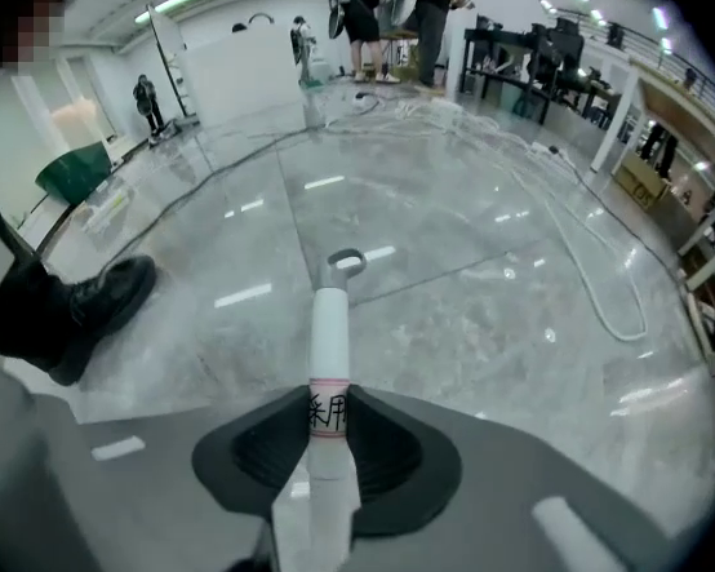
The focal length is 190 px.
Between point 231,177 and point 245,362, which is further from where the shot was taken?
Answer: Point 231,177
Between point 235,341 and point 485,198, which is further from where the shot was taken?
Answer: Point 485,198
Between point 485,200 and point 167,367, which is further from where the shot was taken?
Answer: Point 485,200
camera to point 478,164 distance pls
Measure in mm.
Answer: 409 millimetres
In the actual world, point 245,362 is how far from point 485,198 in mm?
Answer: 465 millimetres
